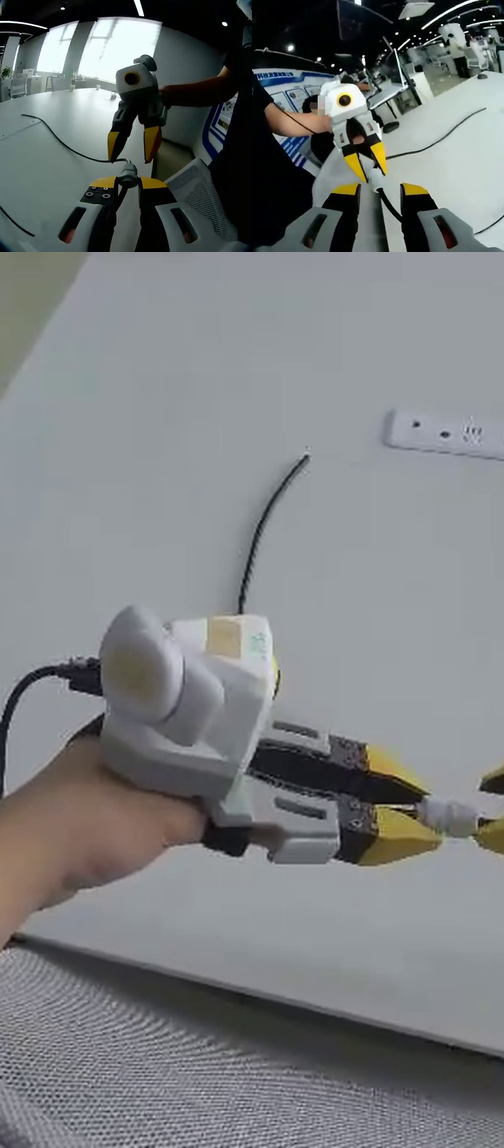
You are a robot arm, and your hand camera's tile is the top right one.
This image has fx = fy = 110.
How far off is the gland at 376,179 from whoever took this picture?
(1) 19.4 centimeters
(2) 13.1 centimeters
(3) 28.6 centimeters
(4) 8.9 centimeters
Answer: (2) 13.1 centimeters
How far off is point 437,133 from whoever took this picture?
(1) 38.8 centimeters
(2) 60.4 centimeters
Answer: (1) 38.8 centimeters
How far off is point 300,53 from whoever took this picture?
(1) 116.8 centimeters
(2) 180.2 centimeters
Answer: (2) 180.2 centimeters
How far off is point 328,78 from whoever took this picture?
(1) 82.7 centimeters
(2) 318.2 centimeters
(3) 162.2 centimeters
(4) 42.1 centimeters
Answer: (2) 318.2 centimeters
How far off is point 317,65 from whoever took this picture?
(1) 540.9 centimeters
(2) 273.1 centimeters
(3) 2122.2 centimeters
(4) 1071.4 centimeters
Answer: (2) 273.1 centimeters
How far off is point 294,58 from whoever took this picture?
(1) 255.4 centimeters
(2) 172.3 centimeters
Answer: (2) 172.3 centimeters
